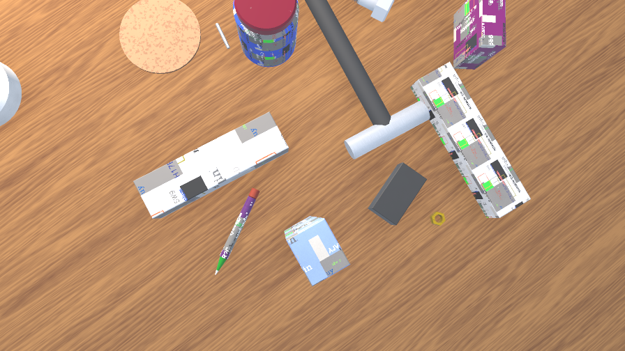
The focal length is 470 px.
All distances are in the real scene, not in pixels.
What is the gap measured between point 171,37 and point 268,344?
40.4 cm

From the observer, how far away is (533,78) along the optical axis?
2.062 feet

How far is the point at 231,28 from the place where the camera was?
0.606m

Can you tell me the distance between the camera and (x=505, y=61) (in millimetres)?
628

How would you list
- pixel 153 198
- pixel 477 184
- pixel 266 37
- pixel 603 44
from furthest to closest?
pixel 603 44, pixel 477 184, pixel 153 198, pixel 266 37

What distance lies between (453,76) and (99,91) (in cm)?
44.3

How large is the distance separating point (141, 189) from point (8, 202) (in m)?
0.176

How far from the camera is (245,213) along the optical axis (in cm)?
57.8

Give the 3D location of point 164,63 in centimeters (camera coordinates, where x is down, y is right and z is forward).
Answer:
(-14.2, -18.6, 59.2)

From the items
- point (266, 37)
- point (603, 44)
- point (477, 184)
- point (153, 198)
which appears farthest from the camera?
point (603, 44)

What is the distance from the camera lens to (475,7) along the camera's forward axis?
0.556 metres

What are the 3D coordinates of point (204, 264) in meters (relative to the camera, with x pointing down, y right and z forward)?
(0.110, -0.133, 0.580)

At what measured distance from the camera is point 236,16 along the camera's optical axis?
1.649 feet

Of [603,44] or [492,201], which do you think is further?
[603,44]

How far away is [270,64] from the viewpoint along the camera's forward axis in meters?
0.589

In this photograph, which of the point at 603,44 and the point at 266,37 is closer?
the point at 266,37

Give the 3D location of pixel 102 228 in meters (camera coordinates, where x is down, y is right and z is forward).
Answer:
(0.065, -0.258, 0.575)

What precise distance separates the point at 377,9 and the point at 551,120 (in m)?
0.276

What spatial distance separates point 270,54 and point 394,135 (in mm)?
182

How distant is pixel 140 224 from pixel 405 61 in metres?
0.398

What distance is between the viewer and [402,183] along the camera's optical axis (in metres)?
0.576

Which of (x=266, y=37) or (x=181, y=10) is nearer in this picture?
(x=266, y=37)

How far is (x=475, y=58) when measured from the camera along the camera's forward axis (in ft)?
1.897
